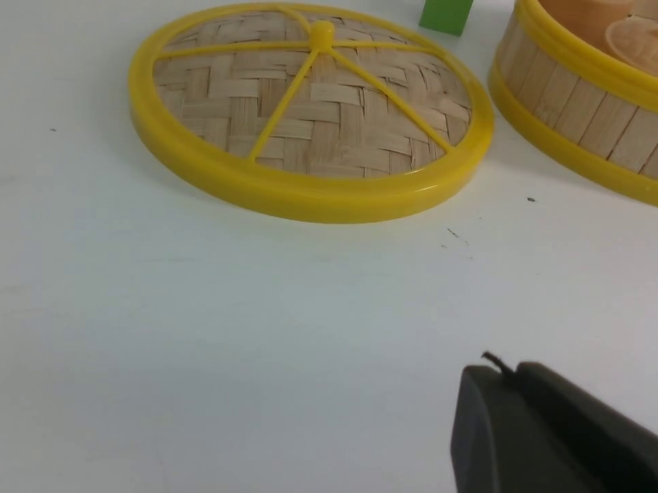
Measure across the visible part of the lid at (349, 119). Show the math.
Real size ~ 20.0 cm
Edge pixels: (131, 83), (488, 142)
Size in the image = sqrt((488 - 131)**2 + (142 - 83)**2) = 362 px
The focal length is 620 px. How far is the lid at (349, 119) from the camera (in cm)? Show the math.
Depth = focal length * real size / size in the image = 620 * 20.0 / 362 = 34.3 cm
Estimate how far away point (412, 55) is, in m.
0.382
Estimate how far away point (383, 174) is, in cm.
31.0
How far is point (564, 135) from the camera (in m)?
0.365
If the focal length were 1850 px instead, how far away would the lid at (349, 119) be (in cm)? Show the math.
Depth = focal length * real size / size in the image = 1850 * 20.0 / 362 = 102.2 cm
